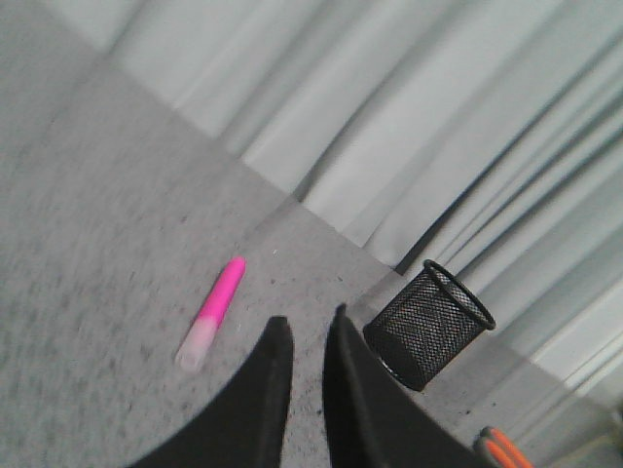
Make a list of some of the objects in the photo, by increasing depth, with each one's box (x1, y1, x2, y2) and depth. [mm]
1. pink marker: [175, 256, 245, 372]; 297 mm
2. black mesh pen holder: [363, 260, 495, 391]; 454 mm
3. white curtain: [41, 0, 623, 393]; 736 mm

